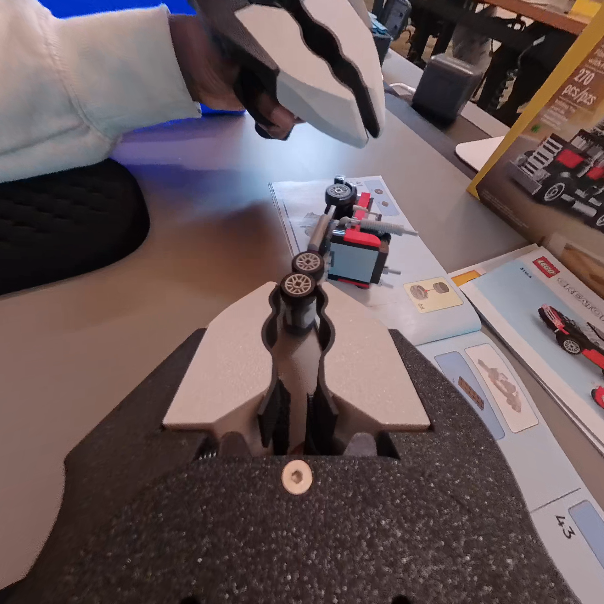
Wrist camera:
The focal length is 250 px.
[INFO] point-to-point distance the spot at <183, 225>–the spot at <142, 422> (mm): 189
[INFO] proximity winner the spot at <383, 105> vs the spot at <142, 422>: spot at <142, 422>
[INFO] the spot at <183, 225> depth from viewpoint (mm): 214
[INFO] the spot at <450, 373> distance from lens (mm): 172
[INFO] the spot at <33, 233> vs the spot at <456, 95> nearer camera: spot at <33, 233>
